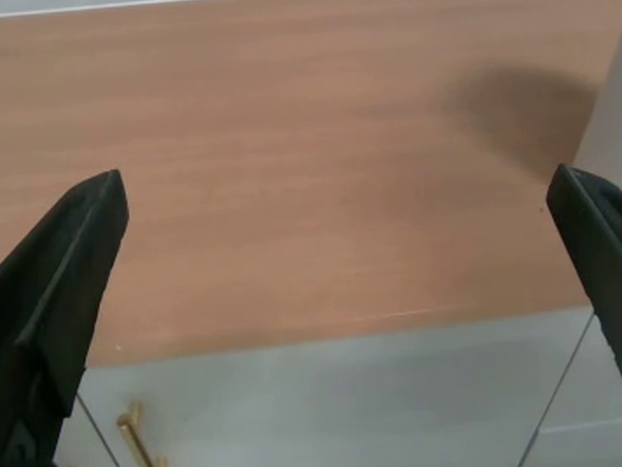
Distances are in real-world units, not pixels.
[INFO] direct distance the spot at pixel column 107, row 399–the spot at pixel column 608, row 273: 36.2 cm
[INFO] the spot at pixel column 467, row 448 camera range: 57.5 cm
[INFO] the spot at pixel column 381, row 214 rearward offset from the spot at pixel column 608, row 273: 35.9 cm
